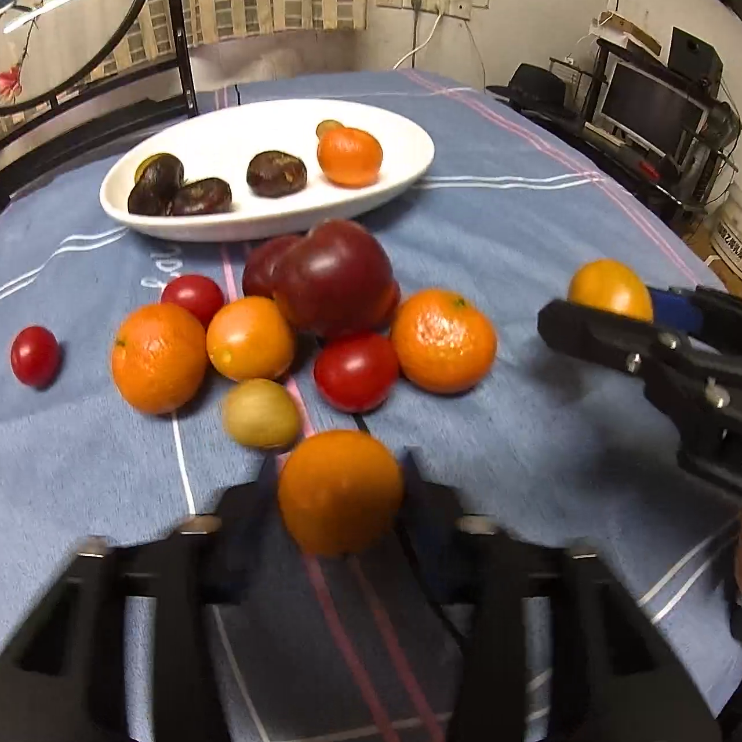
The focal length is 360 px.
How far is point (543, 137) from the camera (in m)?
0.32
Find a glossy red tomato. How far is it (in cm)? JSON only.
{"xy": [35, 351], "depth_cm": 13.2}
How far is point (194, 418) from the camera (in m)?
0.14
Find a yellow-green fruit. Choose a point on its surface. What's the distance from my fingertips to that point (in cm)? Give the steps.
Where the fingertips would meet: pixel (337, 462), depth ≈ 13.1 cm
Yellow-green fruit: pixel (260, 410), depth ≈ 11.4 cm
Forward = object depth − fingertip depth = 11.4 − 13.1 = -1.7 cm
Right of the fingertips ≈ -2.5 cm
Down from the fingertips ≈ -2.1 cm
Straight-line distance = √(forward² + right² + down²) = √((-1.7)² + (-2.5)² + (-2.1)²) = 3.7 cm
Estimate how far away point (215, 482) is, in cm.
12.0
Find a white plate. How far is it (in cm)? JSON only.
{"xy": [215, 144], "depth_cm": 27.8}
